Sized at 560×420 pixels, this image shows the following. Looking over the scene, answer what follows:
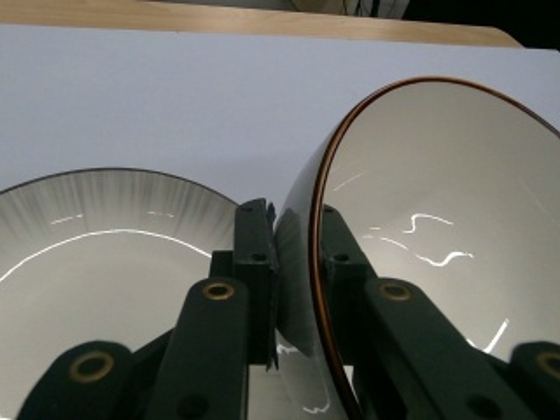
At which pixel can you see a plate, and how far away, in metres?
[51, 263], 0.178 metres

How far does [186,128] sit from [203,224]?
99 millimetres

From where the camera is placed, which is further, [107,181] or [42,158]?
[42,158]

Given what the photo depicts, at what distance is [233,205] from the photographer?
205 mm

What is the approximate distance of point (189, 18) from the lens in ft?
1.315

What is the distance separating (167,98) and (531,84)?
468 mm

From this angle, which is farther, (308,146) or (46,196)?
(308,146)

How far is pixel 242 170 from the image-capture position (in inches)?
10.47

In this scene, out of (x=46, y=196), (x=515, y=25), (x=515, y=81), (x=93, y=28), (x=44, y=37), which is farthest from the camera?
(x=515, y=25)

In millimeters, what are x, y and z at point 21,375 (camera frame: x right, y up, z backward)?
(-109, -70, -150)

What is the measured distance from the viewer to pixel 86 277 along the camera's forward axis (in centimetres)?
18.1

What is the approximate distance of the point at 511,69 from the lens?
52.5cm

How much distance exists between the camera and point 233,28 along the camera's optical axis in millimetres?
413

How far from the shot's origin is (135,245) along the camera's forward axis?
0.650 ft

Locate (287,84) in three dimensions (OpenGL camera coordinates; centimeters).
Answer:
(0.6, 11.4, -34.8)

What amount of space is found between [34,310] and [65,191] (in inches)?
2.33

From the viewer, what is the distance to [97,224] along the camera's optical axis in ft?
0.632

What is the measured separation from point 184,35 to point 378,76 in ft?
0.665
